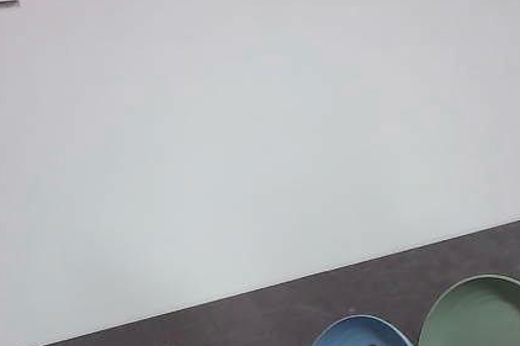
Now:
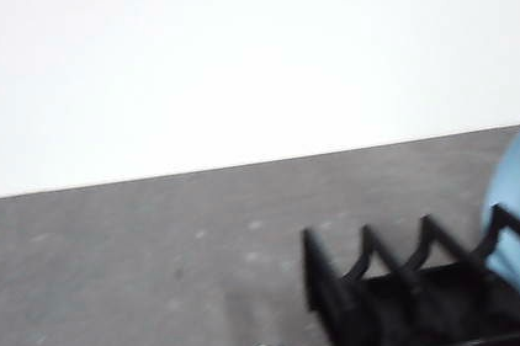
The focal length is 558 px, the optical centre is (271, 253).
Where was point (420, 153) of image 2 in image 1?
[259, 308]
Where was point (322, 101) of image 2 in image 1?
[168, 267]
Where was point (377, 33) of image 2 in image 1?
[212, 210]
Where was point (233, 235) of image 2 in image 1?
out of view
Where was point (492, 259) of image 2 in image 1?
out of view
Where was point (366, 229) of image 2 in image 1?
out of view
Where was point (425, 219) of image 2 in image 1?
out of view
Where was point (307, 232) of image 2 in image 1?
out of view
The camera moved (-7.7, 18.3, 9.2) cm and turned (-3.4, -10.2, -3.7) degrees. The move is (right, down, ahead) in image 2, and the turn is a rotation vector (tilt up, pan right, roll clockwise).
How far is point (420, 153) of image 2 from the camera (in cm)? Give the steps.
Same point in image 1: (259, 308)
Lens distortion: small
Without the rotation = (259, 308) rotated by (3.4, 10.2, 3.7) degrees = (356, 277)
Disparity in y = 277 - 153 = 124 px
Pixels from centre = 277 - 253 = 24 px
Depth = (focal length * move down - pixels from centre * move ahead) / disparity = (558 * 18.3 - 24 * 9.2) / 124 = (10211.4 - 220.8) / 124 = 9990.6 / 124 = 80.6 cm
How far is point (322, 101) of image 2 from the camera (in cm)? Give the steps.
Same point in image 1: (168, 267)
Lens distortion: small
Without the rotation = (168, 267) rotated by (3.4, 10.2, 3.7) degrees = (269, 230)
Disparity in y = 230 - 101 = 129 px
Pixels from centre = 230 - 253 = -23 px
Depth = (focal length * move down - pixels from centre * move ahead) / disparity = (558 * 18.3 - (-23) * 9.2) / 129 = (10211.4 - (-211.6)) / 129 = 10423 / 129 = 80.8 cm
